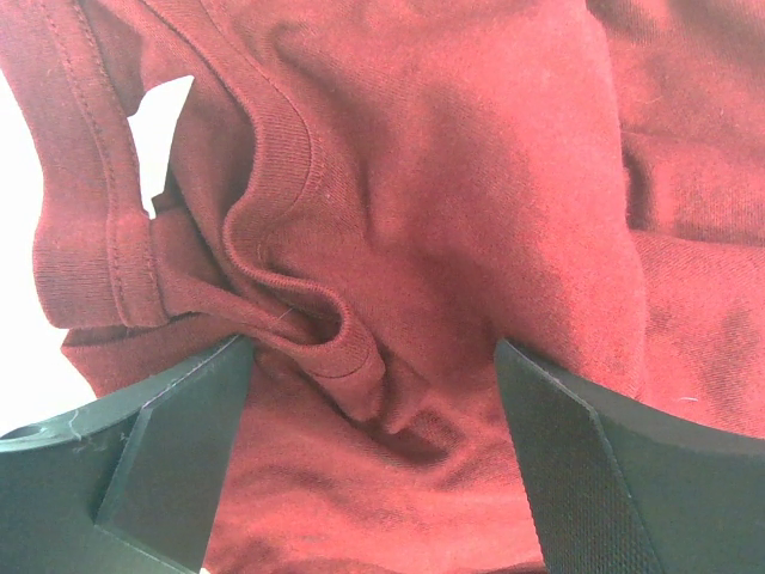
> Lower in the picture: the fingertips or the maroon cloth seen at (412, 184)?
the fingertips
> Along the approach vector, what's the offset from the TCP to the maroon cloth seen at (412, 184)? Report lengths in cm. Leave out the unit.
1.7
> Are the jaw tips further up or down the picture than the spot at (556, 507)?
up
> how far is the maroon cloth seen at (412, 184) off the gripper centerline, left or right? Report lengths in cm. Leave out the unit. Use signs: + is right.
1.2
